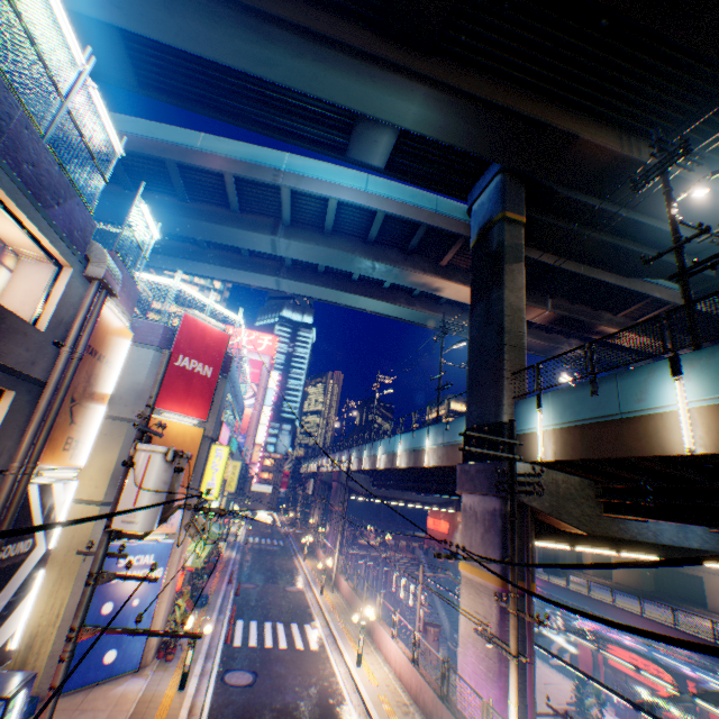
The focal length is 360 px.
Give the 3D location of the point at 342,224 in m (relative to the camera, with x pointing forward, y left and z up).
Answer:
(25.30, 1.23, 9.53)

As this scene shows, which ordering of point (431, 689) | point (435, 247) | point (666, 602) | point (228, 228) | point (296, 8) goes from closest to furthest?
point (431, 689) → point (296, 8) → point (228, 228) → point (435, 247) → point (666, 602)

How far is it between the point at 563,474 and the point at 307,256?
2124 centimetres

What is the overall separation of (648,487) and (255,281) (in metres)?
29.1

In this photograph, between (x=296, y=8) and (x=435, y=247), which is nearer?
(x=296, y=8)

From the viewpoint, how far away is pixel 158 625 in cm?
1428

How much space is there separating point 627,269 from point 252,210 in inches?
1004

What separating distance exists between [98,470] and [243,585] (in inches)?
695

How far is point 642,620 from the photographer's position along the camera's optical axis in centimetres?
2786

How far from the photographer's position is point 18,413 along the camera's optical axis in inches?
301

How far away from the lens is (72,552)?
1225 centimetres

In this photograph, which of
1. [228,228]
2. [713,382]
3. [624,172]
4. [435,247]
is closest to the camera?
[713,382]

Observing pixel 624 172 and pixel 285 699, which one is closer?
pixel 285 699

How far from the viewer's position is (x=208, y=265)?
2992 centimetres

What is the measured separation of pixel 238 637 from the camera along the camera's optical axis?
17.7m

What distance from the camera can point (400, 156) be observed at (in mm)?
21266

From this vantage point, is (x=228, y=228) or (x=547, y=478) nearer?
(x=547, y=478)

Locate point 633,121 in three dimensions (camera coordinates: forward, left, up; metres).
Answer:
(17.48, -13.30, 11.56)

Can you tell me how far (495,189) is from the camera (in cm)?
1975

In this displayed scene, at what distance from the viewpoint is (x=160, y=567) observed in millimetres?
14234

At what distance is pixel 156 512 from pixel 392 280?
78.6 feet

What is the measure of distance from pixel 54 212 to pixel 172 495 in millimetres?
6598

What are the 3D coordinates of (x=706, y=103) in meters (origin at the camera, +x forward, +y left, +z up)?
(16.19, -15.61, 11.51)
